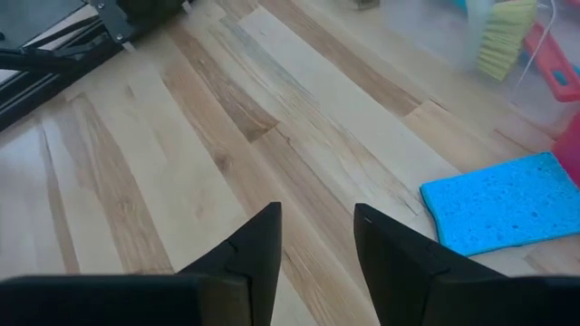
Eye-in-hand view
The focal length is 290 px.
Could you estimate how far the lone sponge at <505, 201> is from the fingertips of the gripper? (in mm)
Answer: 195 millimetres away.
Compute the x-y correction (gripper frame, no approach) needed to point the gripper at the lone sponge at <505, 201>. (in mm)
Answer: It's 156 millimetres to the right and 50 millimetres down.
